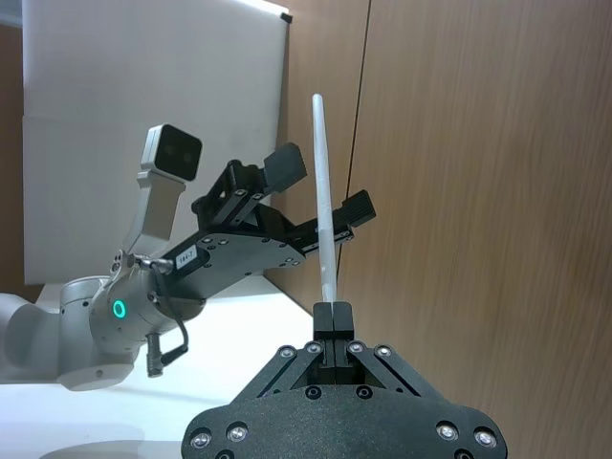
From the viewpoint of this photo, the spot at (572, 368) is 33 centimeters away.
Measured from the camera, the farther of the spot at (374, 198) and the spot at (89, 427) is the spot at (374, 198).
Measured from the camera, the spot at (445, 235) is 46 centimeters away.
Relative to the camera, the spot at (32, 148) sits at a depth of 69 centimeters.
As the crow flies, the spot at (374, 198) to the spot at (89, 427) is 46 centimeters.
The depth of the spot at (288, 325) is 69 centimeters.
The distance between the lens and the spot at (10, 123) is 68 centimeters.
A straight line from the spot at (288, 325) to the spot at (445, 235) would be 35 centimeters long.
